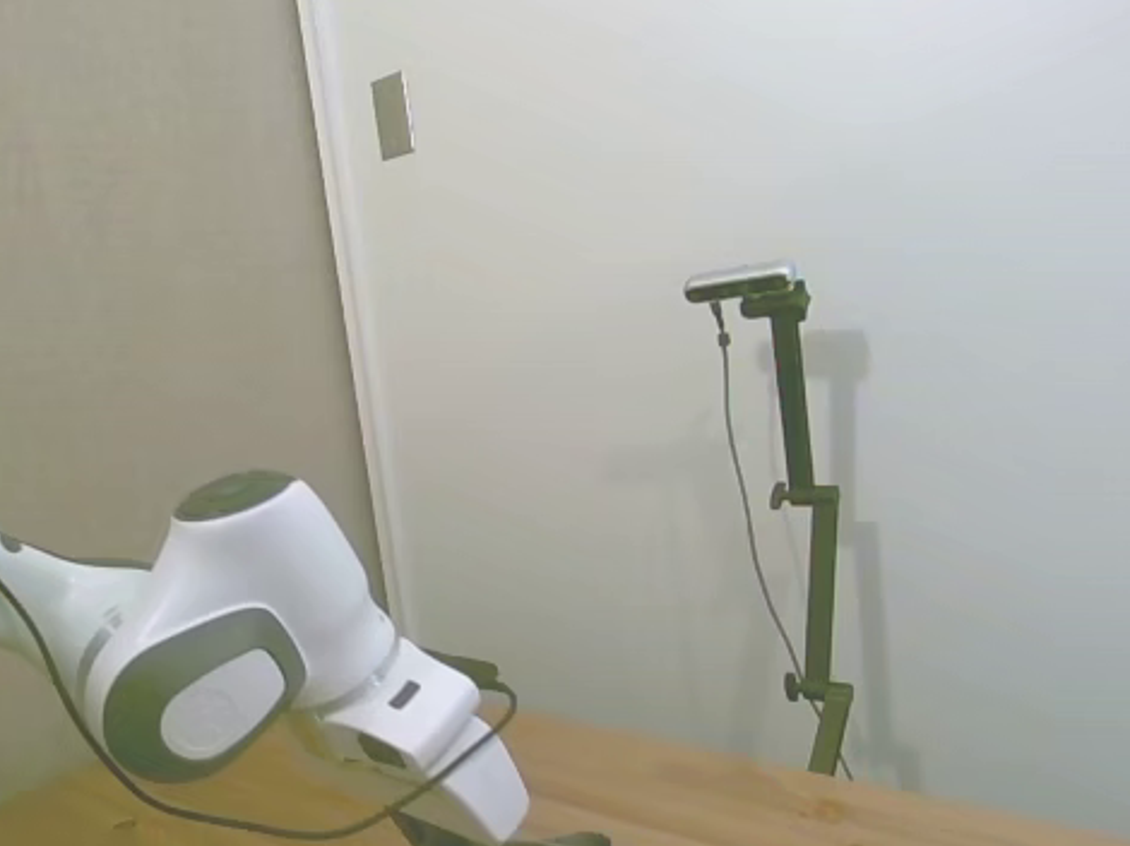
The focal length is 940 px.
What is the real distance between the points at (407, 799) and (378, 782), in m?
0.03
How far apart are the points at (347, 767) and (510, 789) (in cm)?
13.2
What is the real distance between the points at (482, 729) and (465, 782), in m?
0.03
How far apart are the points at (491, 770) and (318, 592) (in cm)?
15.1
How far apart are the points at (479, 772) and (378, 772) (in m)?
0.09
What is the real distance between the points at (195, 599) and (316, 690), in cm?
9.7
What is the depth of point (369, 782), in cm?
64.3
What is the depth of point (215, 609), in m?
0.50
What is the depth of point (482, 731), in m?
0.56
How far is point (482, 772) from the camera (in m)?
0.56
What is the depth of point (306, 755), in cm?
68.8
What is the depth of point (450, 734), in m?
0.55
